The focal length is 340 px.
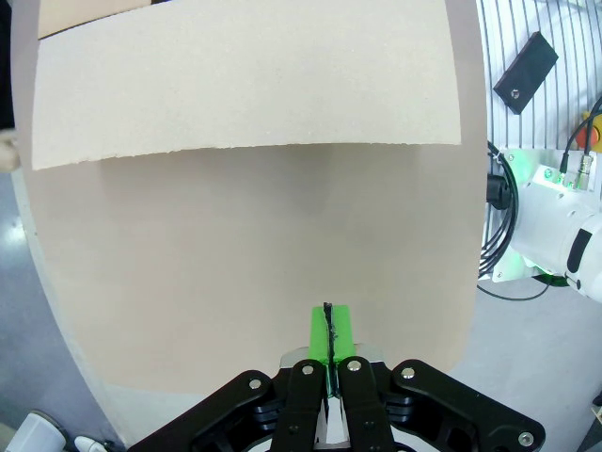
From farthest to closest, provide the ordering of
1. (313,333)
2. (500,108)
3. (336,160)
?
(500,108)
(336,160)
(313,333)

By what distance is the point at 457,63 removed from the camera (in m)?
0.31

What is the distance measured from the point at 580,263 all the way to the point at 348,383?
0.41m

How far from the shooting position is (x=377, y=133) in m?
0.22

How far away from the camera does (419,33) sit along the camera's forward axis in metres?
0.20

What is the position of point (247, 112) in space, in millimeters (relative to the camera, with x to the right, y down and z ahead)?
(-34, -78, 217)

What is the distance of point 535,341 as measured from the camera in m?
1.32

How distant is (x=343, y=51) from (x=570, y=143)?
46.7 centimetres

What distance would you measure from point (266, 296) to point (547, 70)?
0.57 m

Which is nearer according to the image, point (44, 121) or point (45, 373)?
point (44, 121)

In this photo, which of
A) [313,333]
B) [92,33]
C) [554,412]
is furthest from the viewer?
[554,412]

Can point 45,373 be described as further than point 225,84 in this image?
Yes

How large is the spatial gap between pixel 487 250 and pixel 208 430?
0.54 m

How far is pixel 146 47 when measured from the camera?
0.695 feet

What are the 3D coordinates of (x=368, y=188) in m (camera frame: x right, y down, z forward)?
(0.076, -0.044, 0.364)

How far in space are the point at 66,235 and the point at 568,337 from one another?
2.06 m

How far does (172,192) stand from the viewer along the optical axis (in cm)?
36.9

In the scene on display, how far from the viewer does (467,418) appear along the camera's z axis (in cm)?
7.5

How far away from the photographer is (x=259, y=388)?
101 millimetres

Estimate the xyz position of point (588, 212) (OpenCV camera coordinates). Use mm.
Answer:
(396, -23, 344)

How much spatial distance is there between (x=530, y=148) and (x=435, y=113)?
400mm

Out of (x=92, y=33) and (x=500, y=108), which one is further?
(x=500, y=108)

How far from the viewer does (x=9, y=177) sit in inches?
50.01
